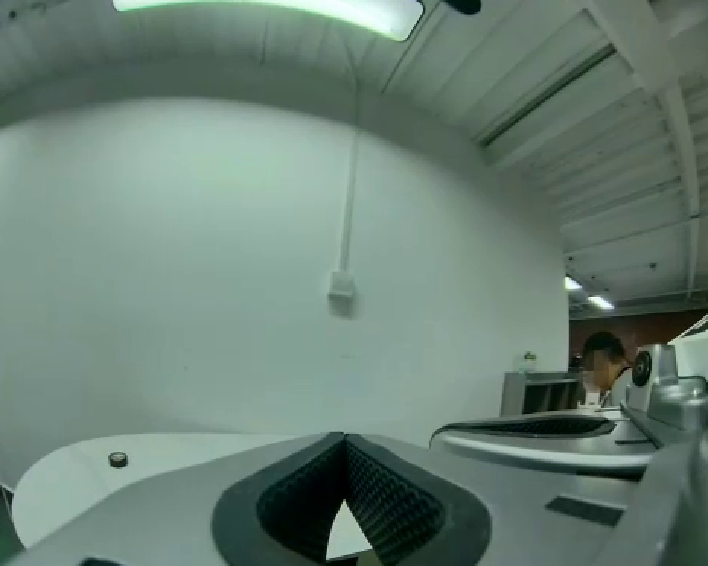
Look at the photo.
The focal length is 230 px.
<question>camera to the point at (370, 172) distance pls
I need it in m. Format: JSON</question>
<answer>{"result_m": 1.065}</answer>
<question>distance from camera to the point at (407, 114)? I need it in m. Format: JSON</question>
<answer>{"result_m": 1.268}</answer>
<question>How far does the camera sit from the point at (241, 233)? I need it in m. Format: JSON</question>
<answer>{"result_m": 0.811}</answer>
<question>For the point at (256, 388) and the point at (459, 309), whose distance to the camera is larger? Format: JSON</question>
<answer>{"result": "point at (459, 309)"}</answer>
